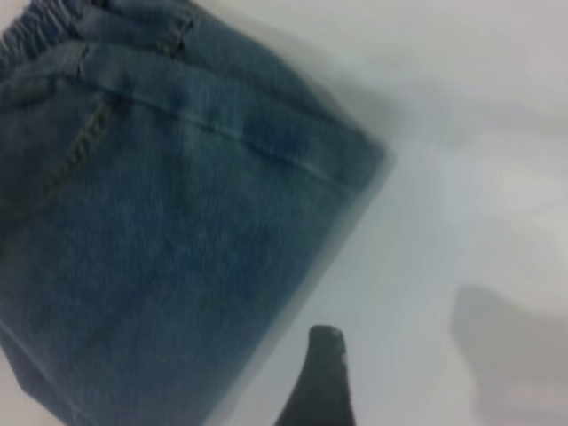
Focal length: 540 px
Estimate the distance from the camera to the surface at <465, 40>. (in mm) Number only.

224

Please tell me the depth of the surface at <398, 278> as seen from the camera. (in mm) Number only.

230

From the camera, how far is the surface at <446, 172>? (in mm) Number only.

224

